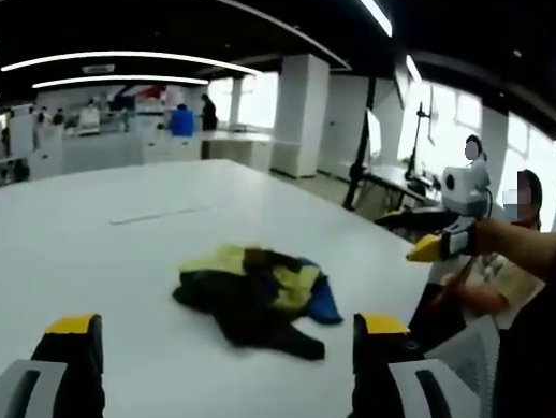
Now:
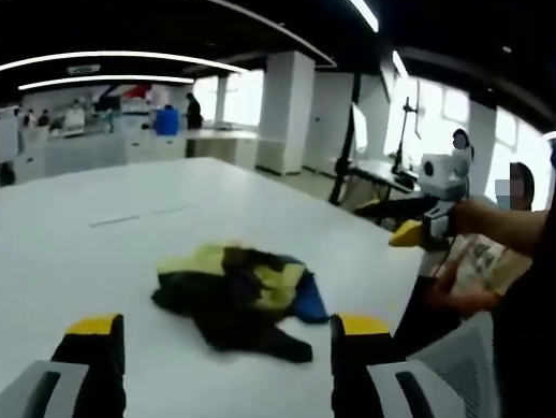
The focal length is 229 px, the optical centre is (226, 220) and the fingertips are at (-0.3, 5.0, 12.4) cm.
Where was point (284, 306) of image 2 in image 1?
[300, 306]
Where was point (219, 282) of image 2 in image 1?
[240, 281]
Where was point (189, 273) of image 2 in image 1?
[211, 272]
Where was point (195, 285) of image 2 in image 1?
[217, 284]
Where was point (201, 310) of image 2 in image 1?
[221, 307]
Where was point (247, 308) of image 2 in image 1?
[266, 307]
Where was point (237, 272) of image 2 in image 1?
[258, 272]
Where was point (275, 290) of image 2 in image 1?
[291, 291]
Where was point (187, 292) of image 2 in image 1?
[208, 291]
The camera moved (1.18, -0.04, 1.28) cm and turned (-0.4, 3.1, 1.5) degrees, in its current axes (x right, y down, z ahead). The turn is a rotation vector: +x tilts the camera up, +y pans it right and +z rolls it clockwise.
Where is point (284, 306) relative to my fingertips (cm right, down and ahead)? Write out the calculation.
Match in image 1: (300, 306)
Lens distortion: small
Without the rotation = (300, 306) rotated by (0.4, -3.1, -1.5) degrees = (289, 301)
Shift in x = 289 - 284 = 5 px, too small to triangulate
Depth ≈ 29.1 cm
Right of the camera ≈ 8.0 cm
Down from the camera ≈ 11.9 cm
Offset = (right, down, depth) - fingertips = (8.0, 11.9, 29.1) - (-0.3, 5.0, 12.4) = (8.3, 6.9, 16.7) cm
Would closing now pinch that exact spot? no
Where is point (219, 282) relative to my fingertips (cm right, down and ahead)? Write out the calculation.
Match in image 1: (240, 281)
Lens distortion: small
Without the rotation = (240, 281) rotated by (0.4, -3.1, -1.5) degrees = (229, 279)
Shift in x = 229 - 219 = 10 px
Pixels from centre = 229 - 226 = 3 px
Depth = (focal length · move right - pixels from centre · move ahead) / shift = (229 · 1.18 - 3 · 1.28) / 10 = (270.22 - 3.84) / 10 = 266.38 / 10 = 26.6 cm
Right of the camera ≈ -0.8 cm
Down from the camera ≈ 7.4 cm
Offset = (right, down, depth) - fingertips = (-0.8, 7.4, 26.6) - (-0.3, 5.0, 12.4) = (-0.5, 2.4, 14.2) cm
Would closing now pinch that exact spot? no
